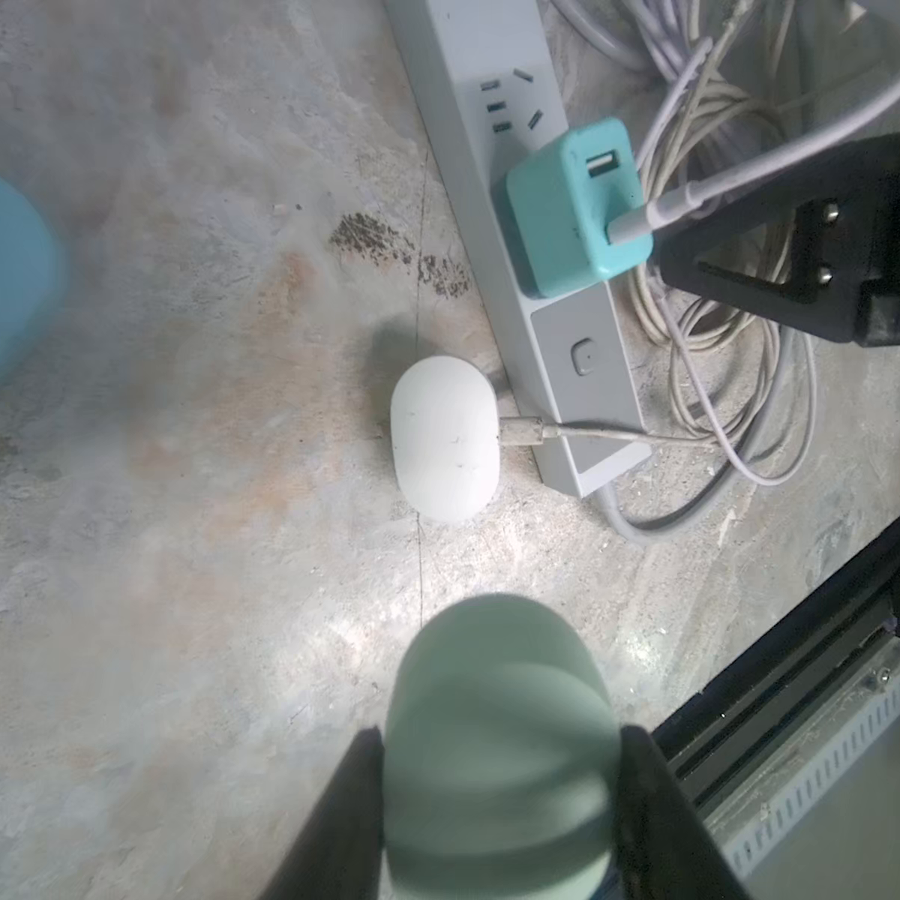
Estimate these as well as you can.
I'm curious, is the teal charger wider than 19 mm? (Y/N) Y
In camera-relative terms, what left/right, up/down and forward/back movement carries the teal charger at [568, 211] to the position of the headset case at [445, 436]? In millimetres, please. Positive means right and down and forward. (-41, 63, 31)
